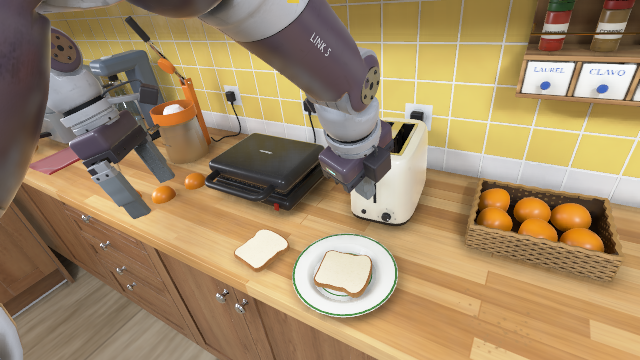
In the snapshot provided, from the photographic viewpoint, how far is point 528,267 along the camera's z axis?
69.7 centimetres

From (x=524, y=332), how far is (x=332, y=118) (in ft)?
1.770

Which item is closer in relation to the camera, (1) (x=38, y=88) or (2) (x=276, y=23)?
(1) (x=38, y=88)

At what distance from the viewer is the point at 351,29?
0.946 m

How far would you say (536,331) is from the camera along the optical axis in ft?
1.912

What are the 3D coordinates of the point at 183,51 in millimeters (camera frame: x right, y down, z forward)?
(-563, -530, 1360)

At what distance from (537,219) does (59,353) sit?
216.6 centimetres

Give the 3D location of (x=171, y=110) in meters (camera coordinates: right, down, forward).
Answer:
(-0.536, -0.251, 1.190)

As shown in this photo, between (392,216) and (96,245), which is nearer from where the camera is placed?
(392,216)

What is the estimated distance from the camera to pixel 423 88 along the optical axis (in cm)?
92.7

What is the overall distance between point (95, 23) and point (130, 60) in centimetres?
47.6

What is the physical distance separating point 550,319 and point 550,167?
0.432 metres

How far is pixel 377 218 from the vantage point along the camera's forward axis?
84.3cm

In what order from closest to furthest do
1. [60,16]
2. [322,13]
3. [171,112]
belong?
1. [322,13]
2. [171,112]
3. [60,16]

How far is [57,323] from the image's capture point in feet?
5.944

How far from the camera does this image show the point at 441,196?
36.47 inches

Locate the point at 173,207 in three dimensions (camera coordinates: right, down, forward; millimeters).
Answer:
(-455, 85, 1023)

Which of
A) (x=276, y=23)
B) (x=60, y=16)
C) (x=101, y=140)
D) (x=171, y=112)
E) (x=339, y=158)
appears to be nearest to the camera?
(x=276, y=23)

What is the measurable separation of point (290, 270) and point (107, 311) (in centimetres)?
164.5

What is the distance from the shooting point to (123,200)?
0.471m

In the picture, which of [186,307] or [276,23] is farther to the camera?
[186,307]

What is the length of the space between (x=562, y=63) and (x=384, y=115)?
0.474 metres

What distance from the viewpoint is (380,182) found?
781 millimetres
